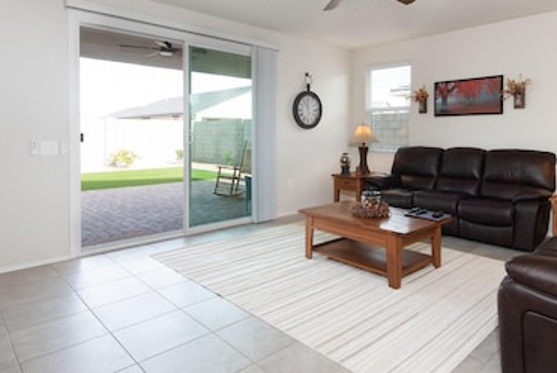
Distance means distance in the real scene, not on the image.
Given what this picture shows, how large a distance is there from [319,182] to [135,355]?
409 centimetres

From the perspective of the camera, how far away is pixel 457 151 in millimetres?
4689

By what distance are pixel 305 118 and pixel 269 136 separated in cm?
79

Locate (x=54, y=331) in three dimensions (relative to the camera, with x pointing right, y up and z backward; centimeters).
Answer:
(-131, -84, -261)

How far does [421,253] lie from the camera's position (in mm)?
3601

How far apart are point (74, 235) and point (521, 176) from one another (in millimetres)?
4652

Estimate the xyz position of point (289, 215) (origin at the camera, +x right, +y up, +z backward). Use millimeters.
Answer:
(188, -381, -5609)

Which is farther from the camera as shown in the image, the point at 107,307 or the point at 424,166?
the point at 424,166

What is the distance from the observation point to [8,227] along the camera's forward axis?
3.64 meters

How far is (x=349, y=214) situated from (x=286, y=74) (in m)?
2.60

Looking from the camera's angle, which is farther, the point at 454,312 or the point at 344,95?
the point at 344,95

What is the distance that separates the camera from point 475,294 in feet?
9.28

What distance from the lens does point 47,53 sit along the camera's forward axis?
3589 mm

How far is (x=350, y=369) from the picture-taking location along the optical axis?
6.82ft

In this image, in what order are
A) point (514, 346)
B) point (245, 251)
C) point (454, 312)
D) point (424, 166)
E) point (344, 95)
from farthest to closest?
point (344, 95) → point (424, 166) → point (245, 251) → point (454, 312) → point (514, 346)

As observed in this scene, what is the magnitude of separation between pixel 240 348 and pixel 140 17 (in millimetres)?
3320

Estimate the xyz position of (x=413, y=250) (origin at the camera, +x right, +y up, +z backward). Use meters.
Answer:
(1.33, -0.60, -3.74)

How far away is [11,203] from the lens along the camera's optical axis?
3630 millimetres

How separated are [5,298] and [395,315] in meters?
2.75

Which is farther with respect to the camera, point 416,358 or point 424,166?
point 424,166

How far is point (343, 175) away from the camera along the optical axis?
5648 mm

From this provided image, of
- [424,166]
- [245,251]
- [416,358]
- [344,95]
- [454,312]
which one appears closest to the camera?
[416,358]

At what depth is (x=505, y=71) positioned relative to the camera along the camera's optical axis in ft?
14.3
